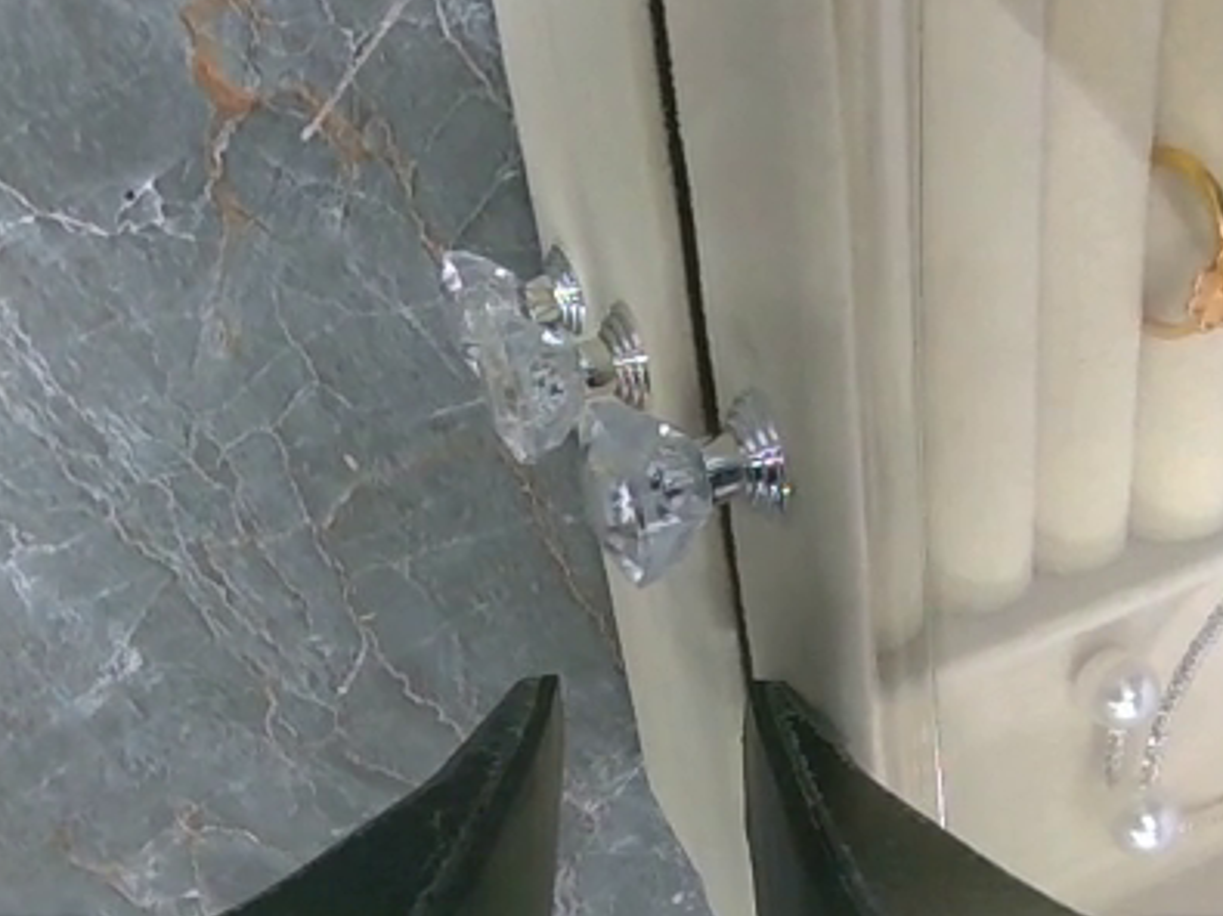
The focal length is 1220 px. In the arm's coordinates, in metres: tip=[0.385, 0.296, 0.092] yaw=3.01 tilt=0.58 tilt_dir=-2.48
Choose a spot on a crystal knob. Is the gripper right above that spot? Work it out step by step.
Crystal knob: pixel (657, 484)
Spot straight below the gripper: (473, 480)
Offset right in the picture ≈ -0.002 m
Offset up in the picture ≈ 0.032 m
Picture right, in the arm's axes = (cos(yaw), sin(yaw)) = (cos(3.01), sin(3.01)) = (-0.991, 0.131)
Picture up, in the arm's axes = (-sin(yaw), cos(yaw)) = (-0.131, -0.991)
Move = offset right × picture right + offset up × picture up = -0.002 × (-0.991, 0.131) + 0.032 × (-0.131, -0.991) = (-0.002, -0.032) m
New position = tip + move = (0.385, 0.296) + (-0.002, -0.032) = (0.383, 0.264) m
Distance to move = √((-0.002)² + (-0.032)²) = 0.032 m
Lined up (within 0.02 m)? 0.032 ≥ 0.02, so no
